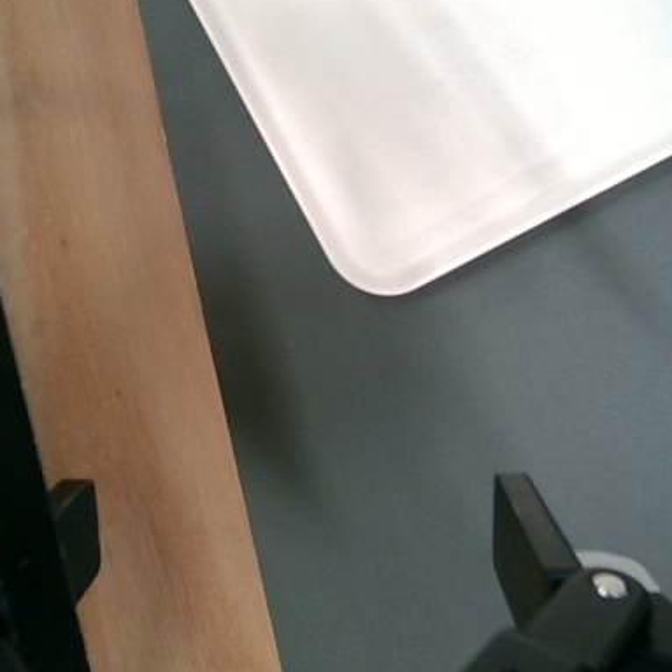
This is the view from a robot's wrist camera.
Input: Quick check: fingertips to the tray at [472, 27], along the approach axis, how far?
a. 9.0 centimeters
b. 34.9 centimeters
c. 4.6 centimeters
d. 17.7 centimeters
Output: d.
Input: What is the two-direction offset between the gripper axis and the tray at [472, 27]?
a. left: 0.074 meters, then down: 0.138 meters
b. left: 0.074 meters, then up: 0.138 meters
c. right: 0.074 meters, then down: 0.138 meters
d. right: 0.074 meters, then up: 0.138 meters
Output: d.
